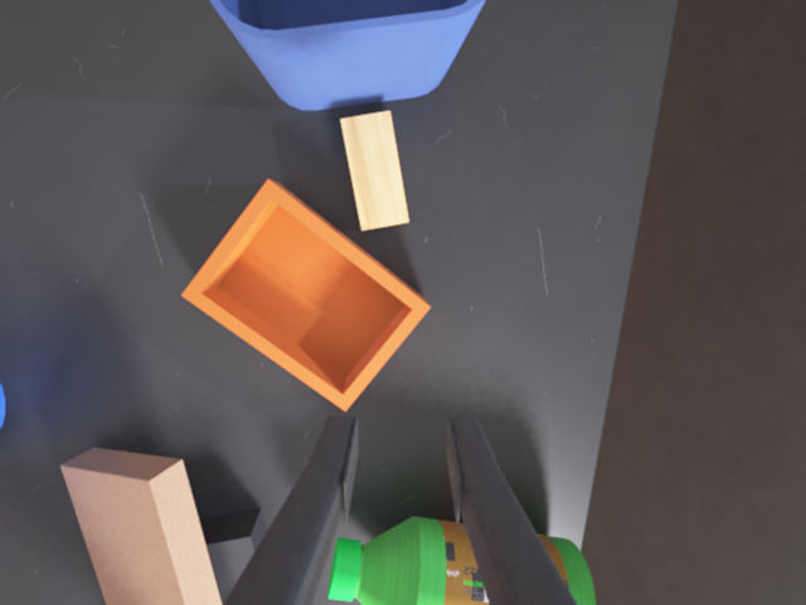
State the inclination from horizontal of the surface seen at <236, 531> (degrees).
90
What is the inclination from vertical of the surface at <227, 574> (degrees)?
90
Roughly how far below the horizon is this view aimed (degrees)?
79
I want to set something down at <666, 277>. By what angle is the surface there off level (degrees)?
90
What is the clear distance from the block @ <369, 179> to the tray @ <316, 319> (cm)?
0.9
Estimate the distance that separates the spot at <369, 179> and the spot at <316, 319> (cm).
8.4
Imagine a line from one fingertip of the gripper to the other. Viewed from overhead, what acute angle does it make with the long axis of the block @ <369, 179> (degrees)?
80
